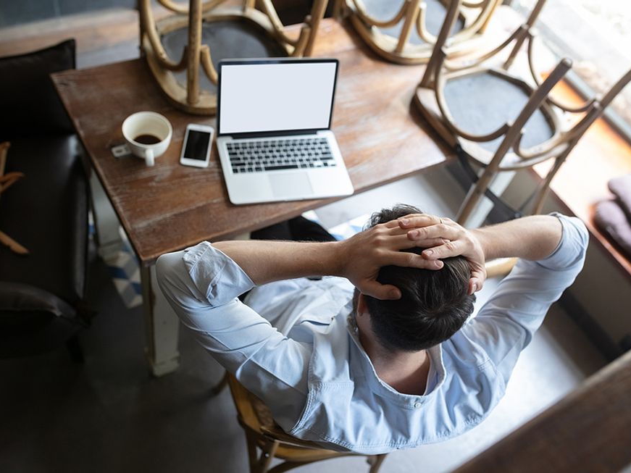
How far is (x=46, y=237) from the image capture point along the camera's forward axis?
5.38 ft

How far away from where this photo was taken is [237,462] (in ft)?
5.80

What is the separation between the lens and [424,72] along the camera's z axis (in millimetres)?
1779

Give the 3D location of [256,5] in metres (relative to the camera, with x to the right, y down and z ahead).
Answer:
(-0.23, -0.89, 2.22)

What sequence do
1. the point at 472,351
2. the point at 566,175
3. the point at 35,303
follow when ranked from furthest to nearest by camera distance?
1. the point at 566,175
2. the point at 35,303
3. the point at 472,351

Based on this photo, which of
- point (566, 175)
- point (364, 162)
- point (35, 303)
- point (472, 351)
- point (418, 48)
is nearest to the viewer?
point (472, 351)

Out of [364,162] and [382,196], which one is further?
[382,196]

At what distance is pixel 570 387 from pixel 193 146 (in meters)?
1.60

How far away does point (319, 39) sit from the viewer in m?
1.91

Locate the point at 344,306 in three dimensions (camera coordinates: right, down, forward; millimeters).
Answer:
(59, 143, 1171)

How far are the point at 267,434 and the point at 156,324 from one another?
626 millimetres

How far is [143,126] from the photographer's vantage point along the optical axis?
1509 millimetres

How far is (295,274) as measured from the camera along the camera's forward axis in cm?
101

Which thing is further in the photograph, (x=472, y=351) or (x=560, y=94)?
(x=560, y=94)

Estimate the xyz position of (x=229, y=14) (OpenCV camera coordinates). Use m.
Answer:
(-0.27, -0.68, 1.78)

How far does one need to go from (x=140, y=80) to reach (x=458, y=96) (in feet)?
3.14

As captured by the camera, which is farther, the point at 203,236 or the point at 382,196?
the point at 382,196

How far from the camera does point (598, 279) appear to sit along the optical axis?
2182mm

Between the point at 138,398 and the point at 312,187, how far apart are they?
2.99ft

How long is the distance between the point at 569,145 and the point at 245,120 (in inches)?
37.3

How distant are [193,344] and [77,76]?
93cm

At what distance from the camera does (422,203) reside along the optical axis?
8.45 ft

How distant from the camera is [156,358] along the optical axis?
1.79 metres
